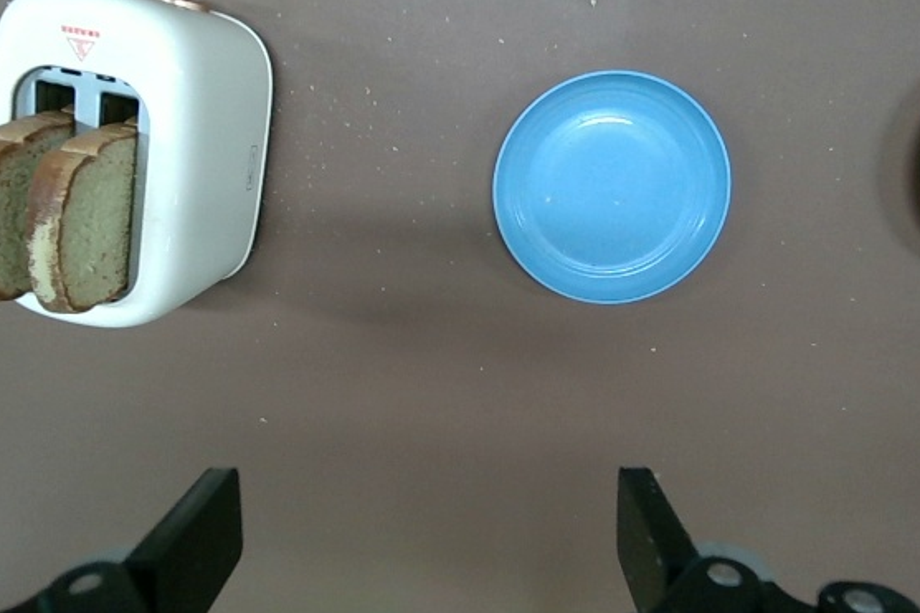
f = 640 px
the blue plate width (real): 19.7cm.
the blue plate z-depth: 55.4cm.
